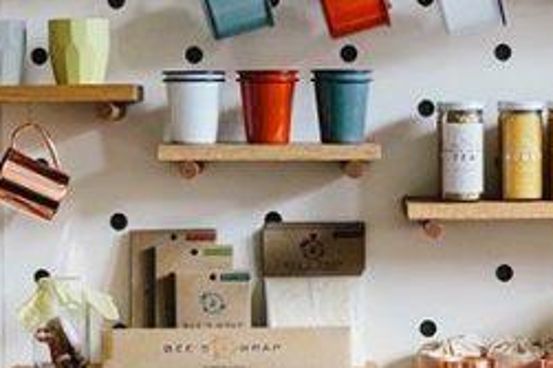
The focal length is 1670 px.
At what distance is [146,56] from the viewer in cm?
263

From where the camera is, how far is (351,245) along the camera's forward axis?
2.61 m

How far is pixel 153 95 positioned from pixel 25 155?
8.6 inches

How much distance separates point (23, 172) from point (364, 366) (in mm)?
610

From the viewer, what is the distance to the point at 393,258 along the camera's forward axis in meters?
2.64

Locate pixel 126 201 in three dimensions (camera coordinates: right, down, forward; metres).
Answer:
(-0.24, 0.03, 2.65)

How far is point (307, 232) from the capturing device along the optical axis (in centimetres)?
261

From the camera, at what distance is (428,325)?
8.68 feet

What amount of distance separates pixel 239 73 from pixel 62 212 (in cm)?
38

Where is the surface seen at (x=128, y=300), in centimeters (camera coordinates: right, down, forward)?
(-23, 19, 265)

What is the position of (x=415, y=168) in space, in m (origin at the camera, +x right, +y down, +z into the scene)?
(0.22, -0.02, 2.63)

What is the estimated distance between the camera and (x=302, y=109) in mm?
2620

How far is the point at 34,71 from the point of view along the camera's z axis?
2659 mm

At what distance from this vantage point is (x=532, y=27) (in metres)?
2.61

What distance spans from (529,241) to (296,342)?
1.39 feet

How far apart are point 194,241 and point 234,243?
6 centimetres

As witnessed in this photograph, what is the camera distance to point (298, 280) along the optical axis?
262 cm

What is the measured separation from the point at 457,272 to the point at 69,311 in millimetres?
612
